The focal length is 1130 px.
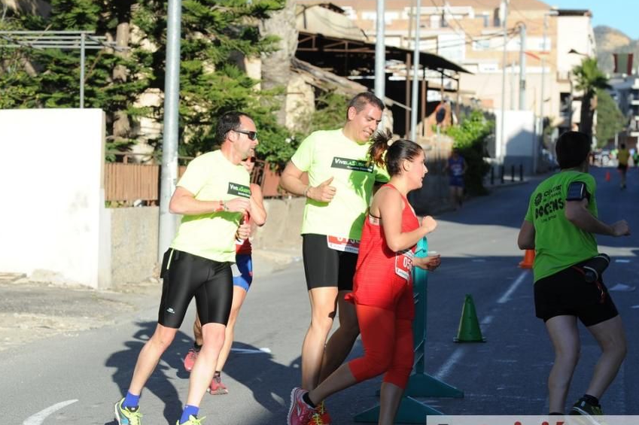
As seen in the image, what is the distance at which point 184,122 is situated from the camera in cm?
2015

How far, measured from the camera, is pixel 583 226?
6554mm

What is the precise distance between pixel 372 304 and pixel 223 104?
13.7m

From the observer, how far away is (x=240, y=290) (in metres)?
8.41

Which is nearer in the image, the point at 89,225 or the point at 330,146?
the point at 330,146

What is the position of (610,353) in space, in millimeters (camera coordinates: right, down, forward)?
(1717, 836, 6668)

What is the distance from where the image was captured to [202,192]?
22.3ft

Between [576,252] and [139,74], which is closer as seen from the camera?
[576,252]

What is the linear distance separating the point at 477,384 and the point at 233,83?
12.0 metres

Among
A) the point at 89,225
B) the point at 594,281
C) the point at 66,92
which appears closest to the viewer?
the point at 594,281

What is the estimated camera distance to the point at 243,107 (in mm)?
20204

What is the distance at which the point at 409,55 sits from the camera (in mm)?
35765

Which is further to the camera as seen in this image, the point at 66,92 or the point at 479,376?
the point at 66,92

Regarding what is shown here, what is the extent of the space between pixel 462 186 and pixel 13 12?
18214 mm

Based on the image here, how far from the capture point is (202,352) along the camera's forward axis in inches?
261

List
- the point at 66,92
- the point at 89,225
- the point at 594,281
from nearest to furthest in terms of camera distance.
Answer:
the point at 594,281, the point at 89,225, the point at 66,92

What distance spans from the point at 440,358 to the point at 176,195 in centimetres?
402

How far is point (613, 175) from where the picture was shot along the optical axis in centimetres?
6814

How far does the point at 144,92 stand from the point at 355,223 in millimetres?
13443

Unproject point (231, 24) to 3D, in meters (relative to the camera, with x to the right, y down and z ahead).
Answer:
(-1.63, -3.49, 20.88)

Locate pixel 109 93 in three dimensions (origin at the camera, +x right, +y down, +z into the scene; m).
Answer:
(-3.65, -2.07, 19.58)

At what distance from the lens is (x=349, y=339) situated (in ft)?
22.9

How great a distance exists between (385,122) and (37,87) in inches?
580
